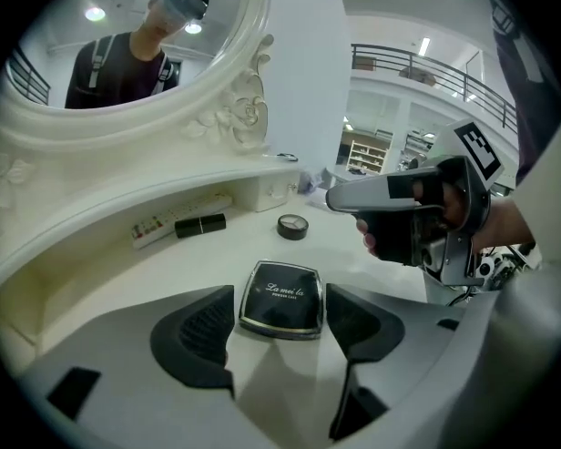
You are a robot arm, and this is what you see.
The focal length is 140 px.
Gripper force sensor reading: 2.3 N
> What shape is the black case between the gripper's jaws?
Roughly square with rounded corners
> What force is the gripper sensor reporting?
The gripper force sensor reports 2.3 N.
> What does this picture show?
A gripper is positioned around a black compact case on a white dressing table with a mirror, while a person's hand holds another gripper device on the right.
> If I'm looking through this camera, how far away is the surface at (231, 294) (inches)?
~3.3 in.
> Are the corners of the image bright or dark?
The corners of the image are dark.
